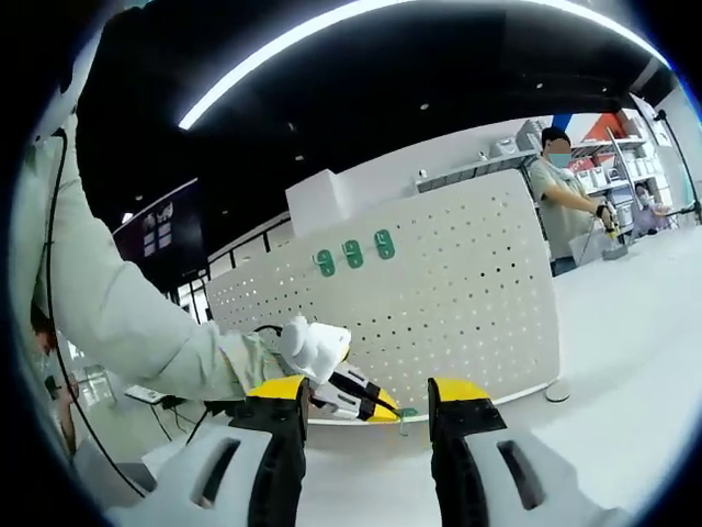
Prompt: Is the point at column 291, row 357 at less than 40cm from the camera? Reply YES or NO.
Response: YES.

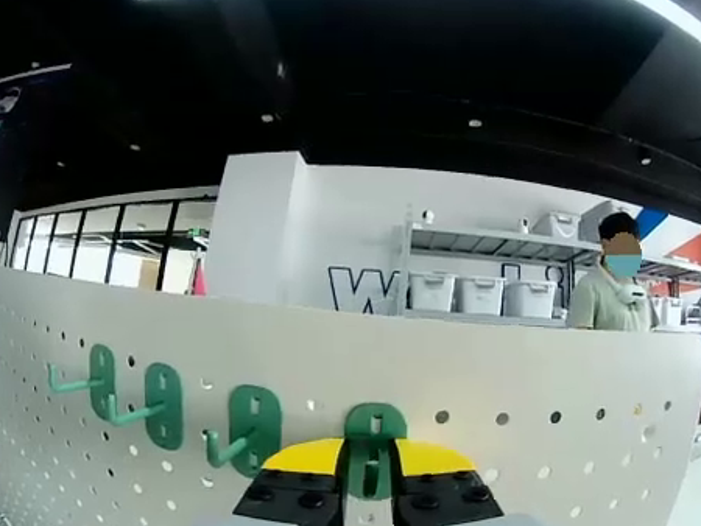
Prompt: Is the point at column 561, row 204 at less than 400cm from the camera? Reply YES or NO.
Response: YES.

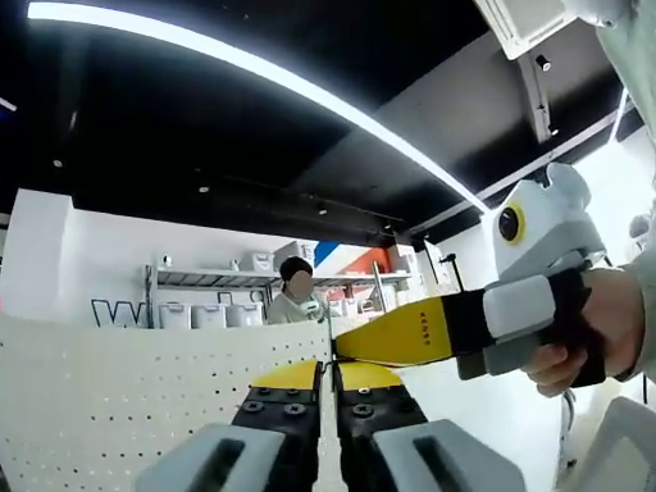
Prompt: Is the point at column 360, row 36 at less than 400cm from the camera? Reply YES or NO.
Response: YES.

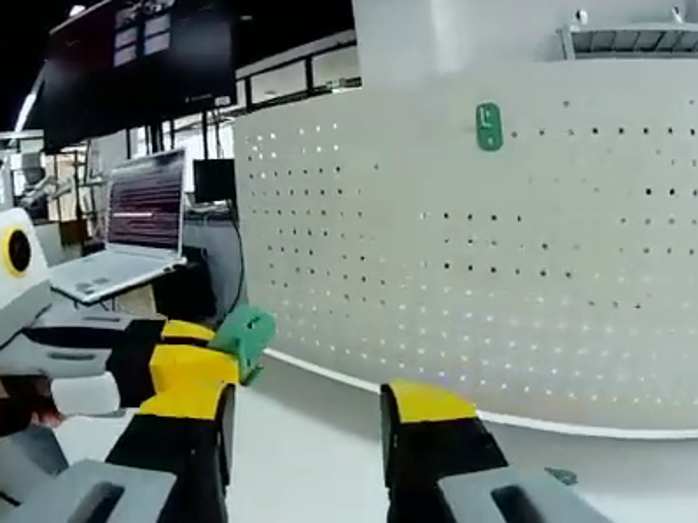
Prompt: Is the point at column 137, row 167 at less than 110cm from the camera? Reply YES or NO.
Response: YES.

